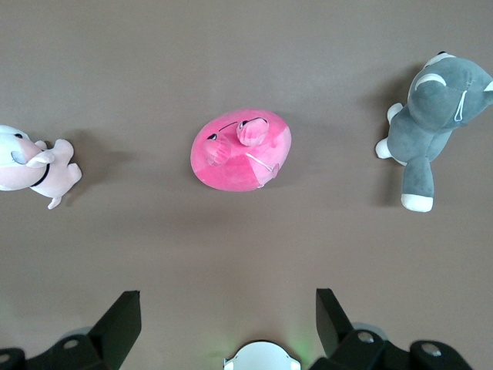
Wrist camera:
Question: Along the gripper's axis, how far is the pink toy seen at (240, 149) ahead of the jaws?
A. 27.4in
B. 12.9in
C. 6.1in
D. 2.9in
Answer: B

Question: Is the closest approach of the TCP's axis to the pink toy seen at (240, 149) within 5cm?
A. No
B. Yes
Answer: A

